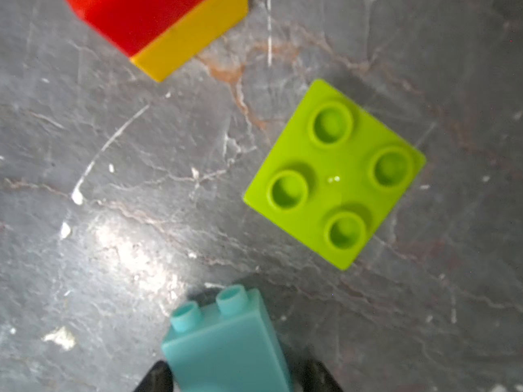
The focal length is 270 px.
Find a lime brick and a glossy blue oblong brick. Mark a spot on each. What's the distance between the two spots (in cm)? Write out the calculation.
Lime brick: pixel (338, 171), depth ≈ 6.5 cm
Glossy blue oblong brick: pixel (219, 345), depth ≈ 7.9 cm
Offset across the image ≈ 5.4 cm
Depth offset = 7.9 - 6.5 = 1.4 cm
Total distance = √(offset across the image² + depth offset²) = √(5.4² + 1.4²) = 5.6 cm
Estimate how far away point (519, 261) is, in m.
0.085
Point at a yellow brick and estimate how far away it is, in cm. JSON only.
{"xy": [222, 10], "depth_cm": 6.7}
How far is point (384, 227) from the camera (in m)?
0.085
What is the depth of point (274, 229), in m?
0.087
